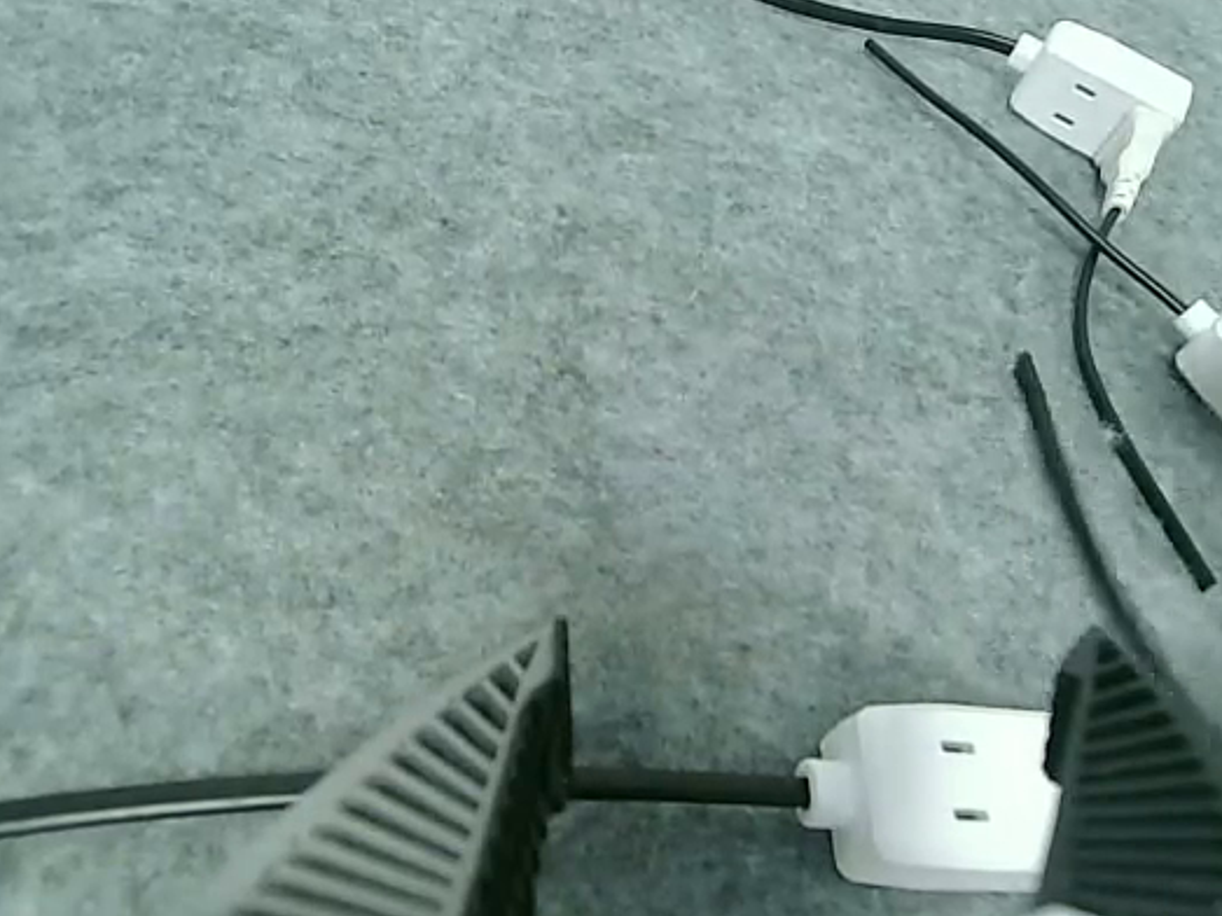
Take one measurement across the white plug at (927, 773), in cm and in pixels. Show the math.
Actual size ≈ 3.2 cm
Edge pixels: (923, 889), (930, 705)
Size in pixels = √((930 - 923)² + (889 - 705)²) = 184 px
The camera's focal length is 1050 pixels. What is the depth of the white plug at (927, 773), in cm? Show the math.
Distance = focal length × actual size / size in pixels = 1050 × 3.2 / 184 = 18.3 cm
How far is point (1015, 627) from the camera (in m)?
0.24
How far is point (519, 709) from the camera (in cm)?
10.5
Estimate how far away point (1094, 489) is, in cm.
27.4
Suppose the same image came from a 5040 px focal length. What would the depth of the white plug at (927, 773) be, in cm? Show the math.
Distance = focal length × actual size / size in pixels = 5040 × 3.2 / 184 = 87.7 cm
